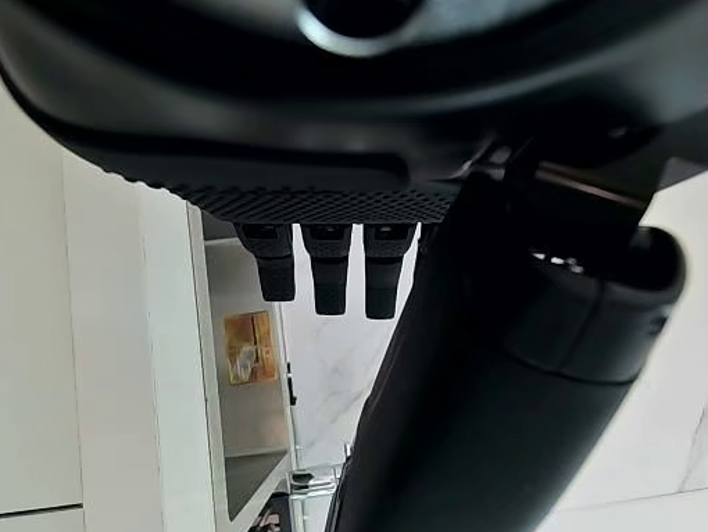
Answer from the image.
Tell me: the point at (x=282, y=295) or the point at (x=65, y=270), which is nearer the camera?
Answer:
point at (x=282, y=295)
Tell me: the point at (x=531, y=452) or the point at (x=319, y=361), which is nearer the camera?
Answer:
point at (x=531, y=452)
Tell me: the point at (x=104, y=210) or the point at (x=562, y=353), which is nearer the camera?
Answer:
point at (x=562, y=353)
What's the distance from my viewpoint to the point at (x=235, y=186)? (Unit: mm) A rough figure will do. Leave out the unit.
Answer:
74
